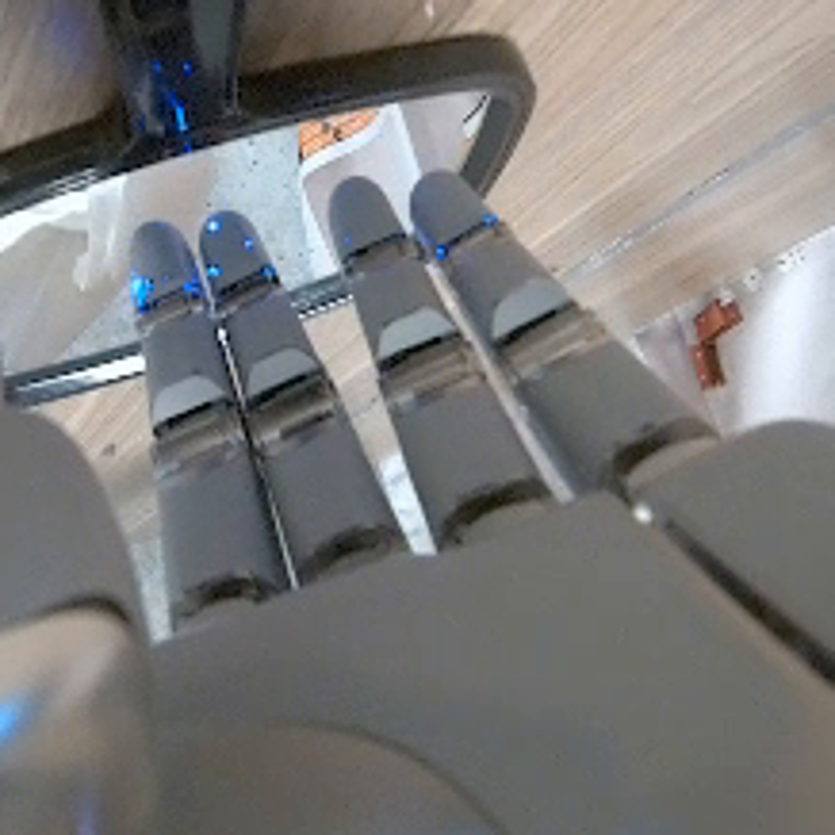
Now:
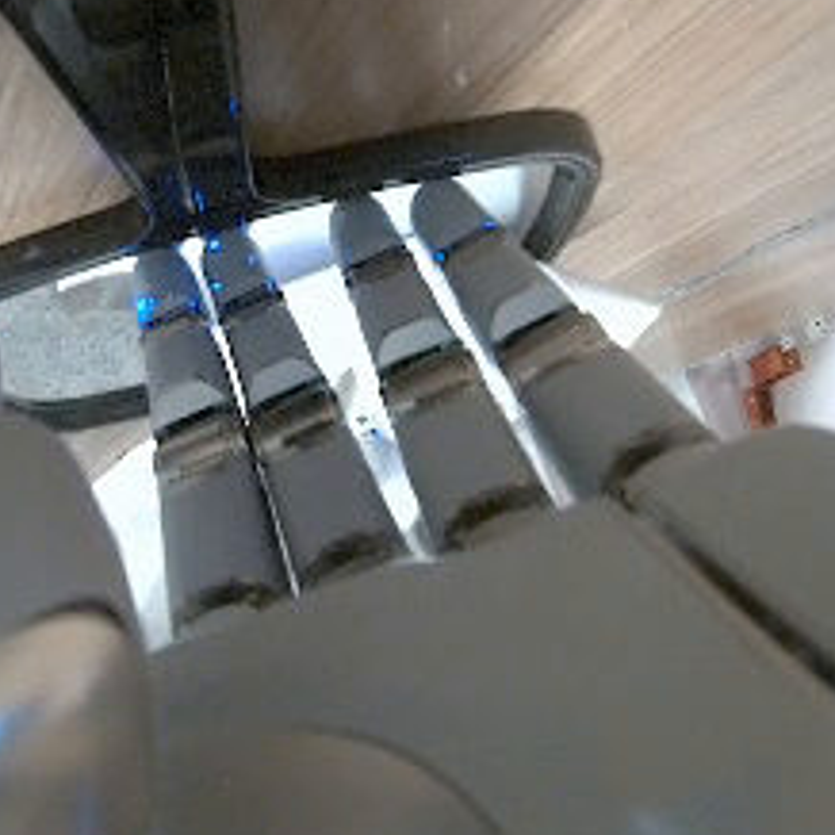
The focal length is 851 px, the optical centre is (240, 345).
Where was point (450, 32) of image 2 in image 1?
out of view
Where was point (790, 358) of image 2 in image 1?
[731, 311]
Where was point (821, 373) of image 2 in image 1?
[760, 322]
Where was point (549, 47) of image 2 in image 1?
out of view
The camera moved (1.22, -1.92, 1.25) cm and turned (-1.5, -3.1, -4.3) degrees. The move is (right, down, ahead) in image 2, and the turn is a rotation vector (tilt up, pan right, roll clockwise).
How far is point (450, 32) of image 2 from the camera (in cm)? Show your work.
Match in image 1: out of view, so can't triangulate
Estimated depth ≈ 14.5 cm
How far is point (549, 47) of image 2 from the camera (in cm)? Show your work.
Match in image 1: out of view, so can't triangulate
Estimated depth ≈ 15.8 cm
